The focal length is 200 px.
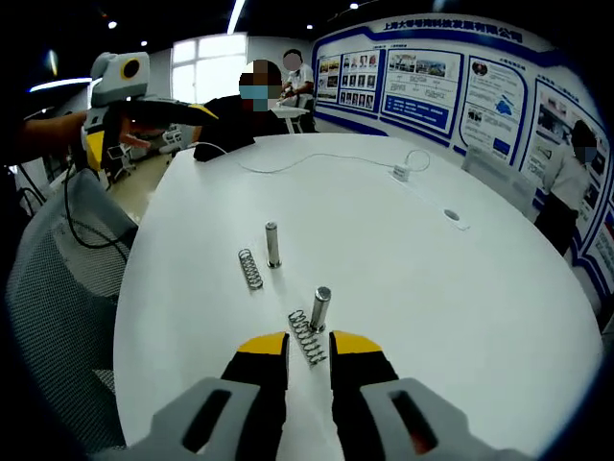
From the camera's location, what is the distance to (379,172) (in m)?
0.493

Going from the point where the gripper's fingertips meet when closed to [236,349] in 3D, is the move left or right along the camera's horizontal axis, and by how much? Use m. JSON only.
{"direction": "left", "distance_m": 0.069}

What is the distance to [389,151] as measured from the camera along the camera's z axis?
0.698 meters

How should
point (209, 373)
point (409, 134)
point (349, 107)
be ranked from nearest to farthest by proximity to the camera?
point (209, 373) < point (409, 134) < point (349, 107)

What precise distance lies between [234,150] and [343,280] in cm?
57.2

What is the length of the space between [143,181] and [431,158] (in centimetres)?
343.1

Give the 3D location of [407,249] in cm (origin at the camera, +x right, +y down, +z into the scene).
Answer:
(13.8, 1.6, 26.6)

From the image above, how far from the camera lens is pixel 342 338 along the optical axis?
93 millimetres

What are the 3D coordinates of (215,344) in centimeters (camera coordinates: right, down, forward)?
(-8.6, 9.6, 14.9)

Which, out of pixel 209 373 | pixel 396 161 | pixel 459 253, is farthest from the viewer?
pixel 396 161

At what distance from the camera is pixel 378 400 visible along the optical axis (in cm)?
4.3

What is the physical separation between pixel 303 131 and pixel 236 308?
8.612 ft

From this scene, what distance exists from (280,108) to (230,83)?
90.75 inches

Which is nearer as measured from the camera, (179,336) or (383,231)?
(179,336)

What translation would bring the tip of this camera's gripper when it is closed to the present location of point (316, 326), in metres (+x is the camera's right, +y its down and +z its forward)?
(0.001, 0.015, 0.038)

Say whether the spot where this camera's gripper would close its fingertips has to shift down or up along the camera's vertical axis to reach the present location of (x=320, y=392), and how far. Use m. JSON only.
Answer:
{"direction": "down", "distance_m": 0.061}

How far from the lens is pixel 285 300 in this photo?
0.195m

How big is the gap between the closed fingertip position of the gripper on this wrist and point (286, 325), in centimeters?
5.8

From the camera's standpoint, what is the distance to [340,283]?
216mm

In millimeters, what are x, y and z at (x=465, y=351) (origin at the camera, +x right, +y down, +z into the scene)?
(168, 122, 144)

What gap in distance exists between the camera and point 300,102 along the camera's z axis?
2.219 meters

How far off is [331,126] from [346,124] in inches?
21.51

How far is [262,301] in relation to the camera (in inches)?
7.55

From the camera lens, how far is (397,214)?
335 millimetres

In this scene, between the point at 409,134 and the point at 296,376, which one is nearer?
the point at 296,376

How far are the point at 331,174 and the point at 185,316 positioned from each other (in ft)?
1.319

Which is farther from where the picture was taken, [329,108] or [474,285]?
[329,108]
